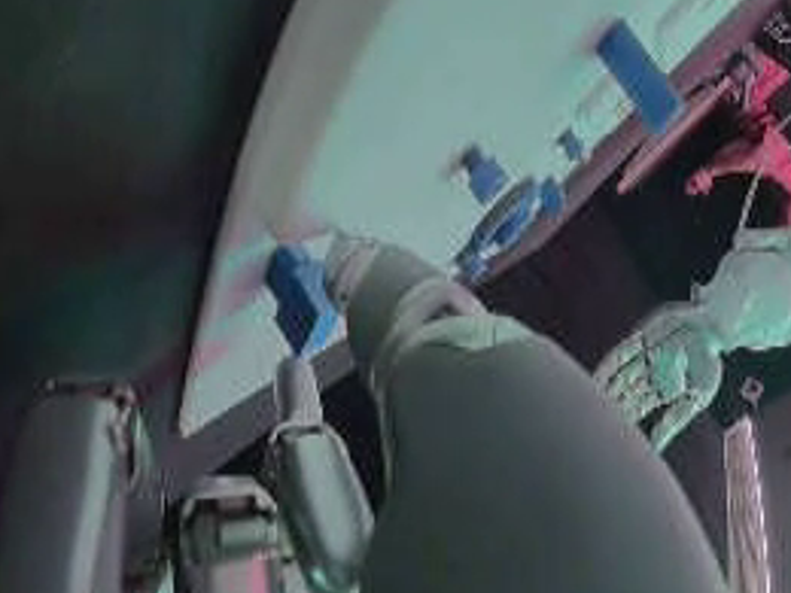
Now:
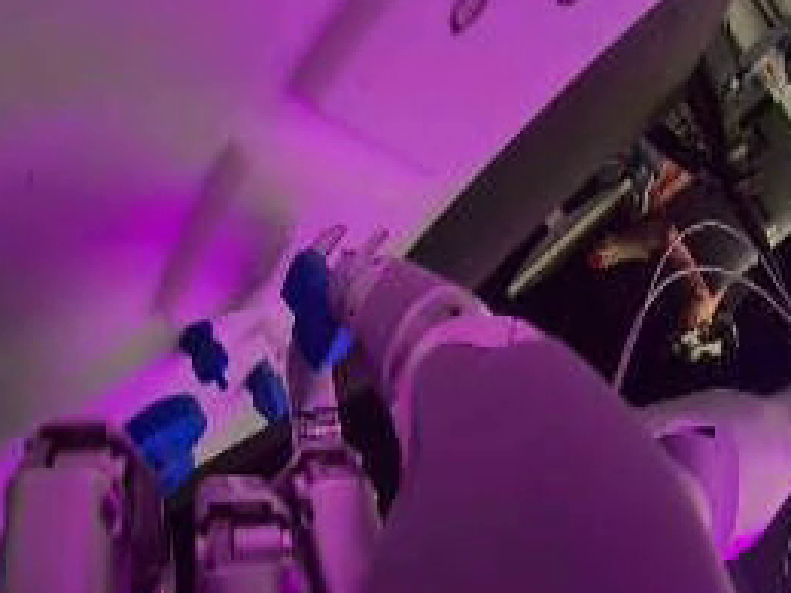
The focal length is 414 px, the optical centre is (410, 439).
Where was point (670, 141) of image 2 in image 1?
[769, 43]
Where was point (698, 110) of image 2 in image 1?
[790, 19]
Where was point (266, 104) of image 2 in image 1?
[650, 30]
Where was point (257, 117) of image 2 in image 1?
[646, 34]
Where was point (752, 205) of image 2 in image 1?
out of view
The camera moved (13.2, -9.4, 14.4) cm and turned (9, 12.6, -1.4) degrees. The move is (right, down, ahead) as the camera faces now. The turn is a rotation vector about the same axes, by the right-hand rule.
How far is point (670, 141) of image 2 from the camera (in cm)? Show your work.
In image 1: (769, 43)
Lens distortion: too large to triangulate
Estimated depth ≈ 44.3 cm
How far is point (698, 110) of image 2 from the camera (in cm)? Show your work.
In image 1: (790, 19)
Lens distortion: too large to triangulate
Estimated depth ≈ 40.1 cm
